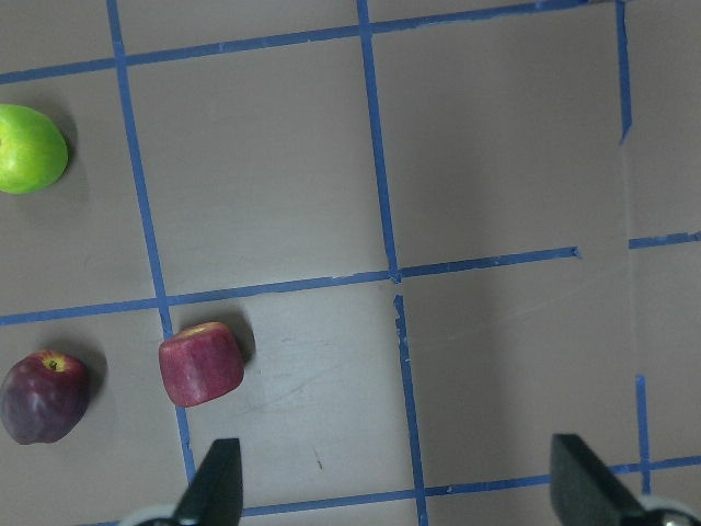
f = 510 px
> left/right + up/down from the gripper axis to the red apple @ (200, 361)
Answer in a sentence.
The gripper should go 15.3 cm to the left and 6.3 cm down.
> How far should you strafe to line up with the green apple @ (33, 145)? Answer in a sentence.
It's 30.0 cm to the left.
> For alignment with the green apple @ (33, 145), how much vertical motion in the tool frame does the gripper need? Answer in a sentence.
That's 13.0 cm up, gripper frame.
